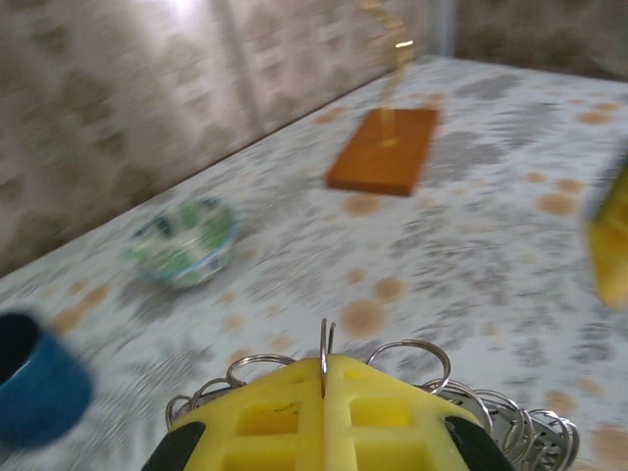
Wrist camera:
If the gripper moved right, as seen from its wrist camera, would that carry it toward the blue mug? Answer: no
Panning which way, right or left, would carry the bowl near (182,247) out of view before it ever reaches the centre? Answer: right
